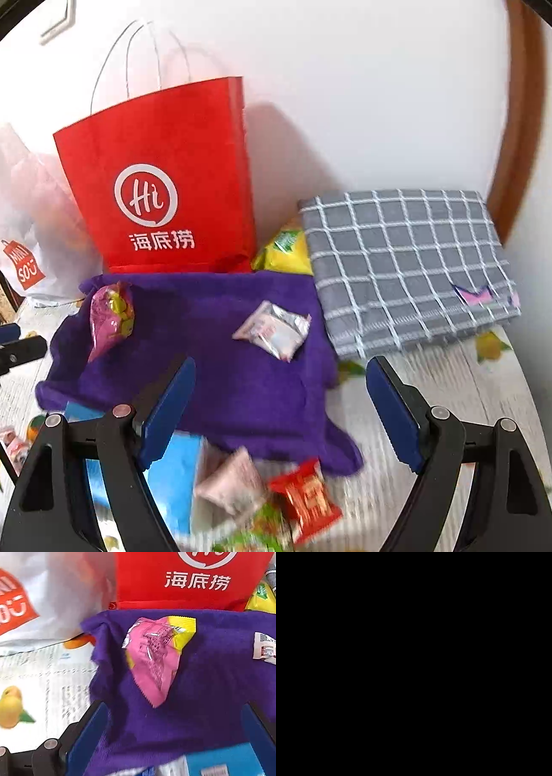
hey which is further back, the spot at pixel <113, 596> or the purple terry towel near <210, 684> Comparing how far the spot at pixel <113, 596> and the purple terry towel near <210, 684> are from the camera, the farther is the spot at pixel <113, 596>.
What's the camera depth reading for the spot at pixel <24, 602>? Relative to the camera, the spot at pixel <24, 602> sits at a depth of 20.1 centimetres.
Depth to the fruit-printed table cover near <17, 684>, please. Relative to the camera, the fruit-printed table cover near <17, 684> sits at a depth of 25.8 centimetres.
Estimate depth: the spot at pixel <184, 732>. Measured from the camera, the spot at pixel <184, 732> is 22.8 centimetres away.
